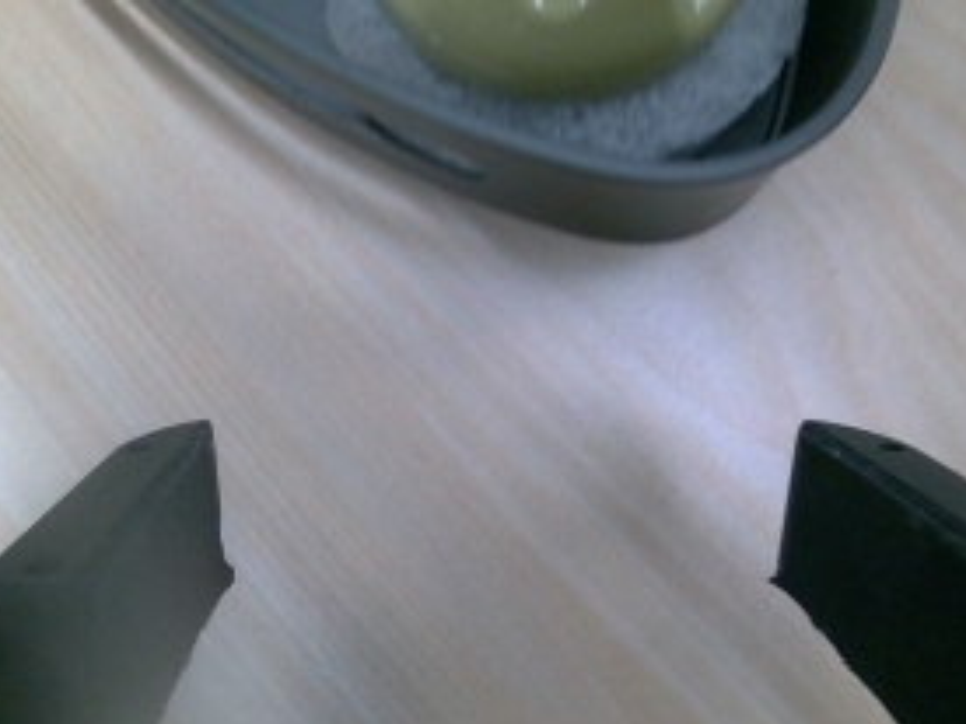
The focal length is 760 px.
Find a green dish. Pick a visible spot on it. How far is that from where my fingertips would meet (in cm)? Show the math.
Where the fingertips would meet: pixel (493, 463), depth ≈ 11.2 cm
Green dish: pixel (530, 47), depth ≈ 11.2 cm
Ahead = object depth - fingertip depth = 11.2 - 11.2 = 0.0 cm
Right of the fingertips ≈ 0.6 cm
Down from the fingertips ≈ -6.1 cm
Distance = sqrt(ahead^2 + right^2 + down^2) = sqrt(0.0^2 + 0.6^2 + (-6.1)^2) = 6.1 cm
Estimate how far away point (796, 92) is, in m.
0.134
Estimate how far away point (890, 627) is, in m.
0.079
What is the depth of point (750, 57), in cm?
11.9
